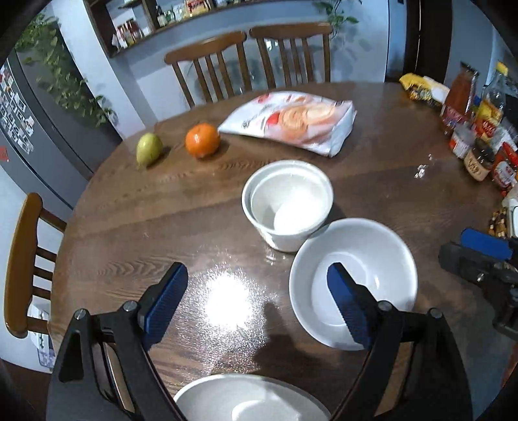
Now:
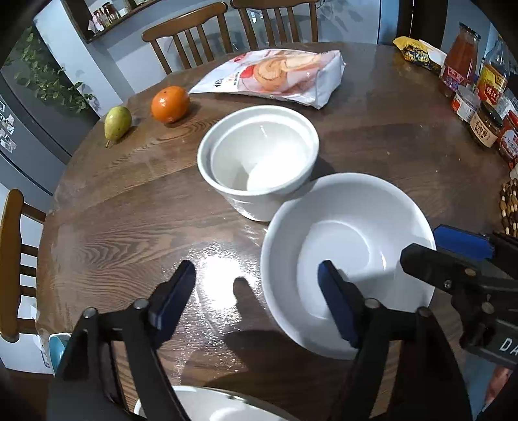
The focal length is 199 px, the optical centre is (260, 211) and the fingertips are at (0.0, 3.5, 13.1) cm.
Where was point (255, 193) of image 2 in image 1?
[287, 234]
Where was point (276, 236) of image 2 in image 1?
[301, 264]
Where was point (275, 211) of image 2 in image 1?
[298, 245]
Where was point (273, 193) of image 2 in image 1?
[298, 234]
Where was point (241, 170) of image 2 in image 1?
[269, 210]
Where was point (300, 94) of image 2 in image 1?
[318, 145]
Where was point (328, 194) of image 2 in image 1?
[339, 234]
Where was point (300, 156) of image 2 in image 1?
[318, 205]
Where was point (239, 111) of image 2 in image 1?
[272, 165]
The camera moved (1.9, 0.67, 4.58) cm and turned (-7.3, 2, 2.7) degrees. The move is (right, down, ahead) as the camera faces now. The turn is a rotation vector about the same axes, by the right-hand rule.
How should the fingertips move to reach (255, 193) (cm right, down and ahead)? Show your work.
Match in image 1: (287, 234)
Lens distortion: small
Corrected for the turn = (287, 234) rotated by (7.3, -2, -2.7) degrees = (280, 207)
Disparity in x = 280 - 255 = 25 px
Pixels from centre = 280 - 260 = 20 px
Depth = (focal length × move right - pixels from centre × move ahead) / disparity = (199 × 1.9 - 20 × 4.58) / 25 = (378.1 - 91.6) / 25 = 286.5 / 25 = 11.5 cm
Right of the camera = (x - centre x) × depth / focal length = (255 - 260) × 11.5 / 199 = -0.3 cm
Down from the camera = (y - centre y) × depth / focal length = (193 - 211) × 11.5 / 199 = -1.0 cm
Offset = (right, down, depth) - fingertips = (-0.3, -1.0, 11.5) - (0.0, 3.5, 13.1) = (-0.3, -4.5, -1.6) cm
Between the fingers? no
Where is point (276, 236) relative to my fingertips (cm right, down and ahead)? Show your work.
Match in image 1: (301, 264)
Lens distortion: small
Corrected for the turn = (301, 264) rotated by (7.3, -2, -2.7) degrees = (295, 236)
Disparity in x = 295 - 276 = 19 px
Pixels from centre = 295 - 260 = 35 px
Depth = (focal length × move right - pixels from centre × move ahead) / disparity = (199 × 1.9 - 35 × 4.58) / 19 = (378.1 - 160.3) / 19 = 217.8 / 19 = 11.5 cm
Right of the camera = (x - centre x) × depth / focal length = (276 - 260) × 11.5 / 199 = 0.9 cm
Down from the camera = (y - centre y) × depth / focal length = (236 - 211) × 11.5 / 199 = 1.4 cm
Offset = (right, down, depth) - fingertips = (0.9, 1.4, 11.5) - (0.0, 3.5, 13.1) = (0.9, -2.1, -1.6) cm
Between the fingers? no
